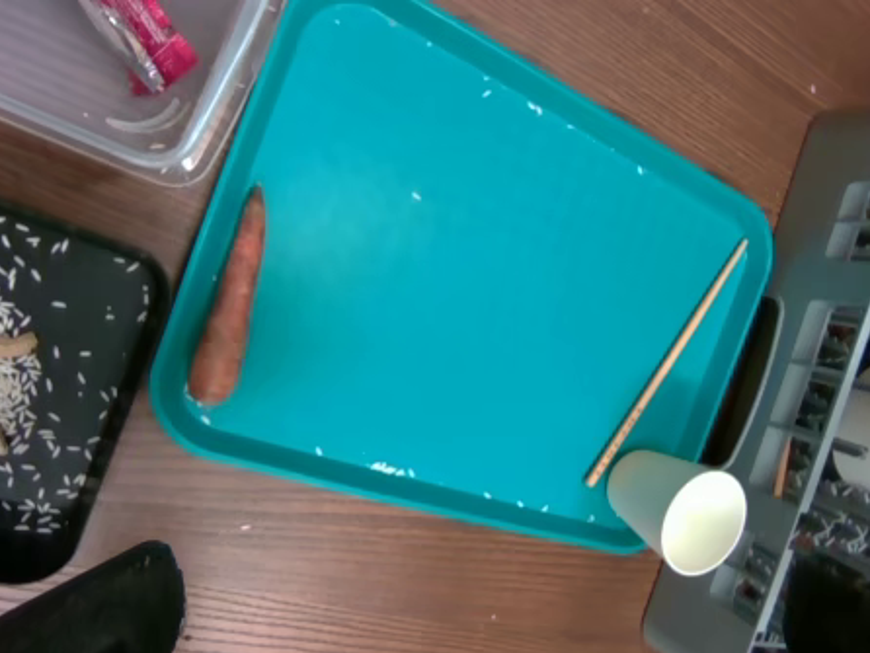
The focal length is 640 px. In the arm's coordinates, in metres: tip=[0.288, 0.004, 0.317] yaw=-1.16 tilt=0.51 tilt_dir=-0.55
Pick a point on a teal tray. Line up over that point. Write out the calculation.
Teal tray: pixel (504, 240)
Where the gripper would land: (264, 323)
Offset right in the picture ≈ 0.160 m
Offset up in the picture ≈ 0.050 m
Picture right, in the arm's axes = (cos(yaw), sin(yaw)) = (cos(-1.16), sin(-1.16)) = (0.399, -0.917)
Picture up, in the arm's axes = (-sin(yaw), cos(yaw)) = (0.917, 0.399)
Move = offset right × picture right + offset up × picture up = 0.160 × (0.399, -0.917) + 0.050 × (0.917, 0.399) = (0.110, -0.127) m
Target = tip + move = (0.288, 0.004) + (0.110, -0.127) = (0.398, -0.123) m
Length of the move = √(0.110² + (-0.127)²) = 0.168 m
Lined up before the move (within 0.02 m)? 0.168 ≥ 0.02, so no
